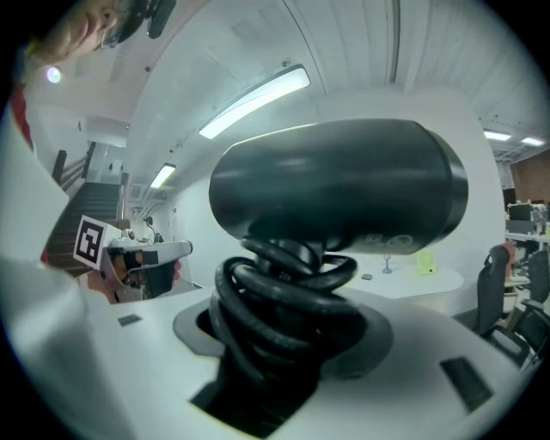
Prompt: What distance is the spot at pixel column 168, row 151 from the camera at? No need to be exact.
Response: ~1.7 metres

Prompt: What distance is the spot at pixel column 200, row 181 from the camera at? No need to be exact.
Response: ~2.2 metres

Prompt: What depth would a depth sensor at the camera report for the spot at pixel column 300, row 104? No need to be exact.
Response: ~1.3 metres

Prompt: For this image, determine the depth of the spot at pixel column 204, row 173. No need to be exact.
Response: ~2.1 metres

